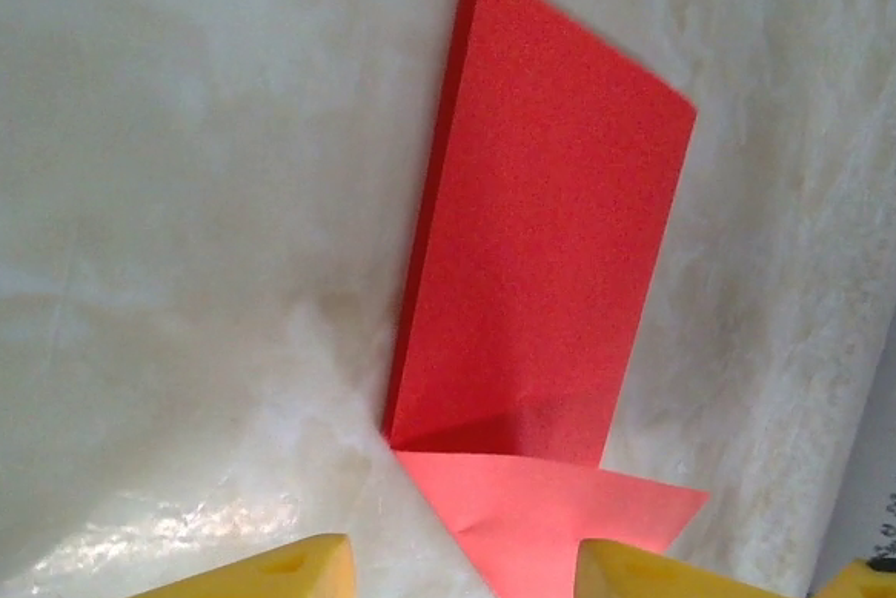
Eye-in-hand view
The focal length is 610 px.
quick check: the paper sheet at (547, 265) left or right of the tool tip right
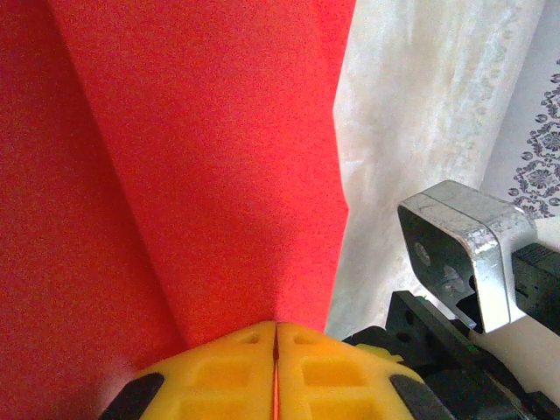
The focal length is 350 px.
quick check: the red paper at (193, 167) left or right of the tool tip left
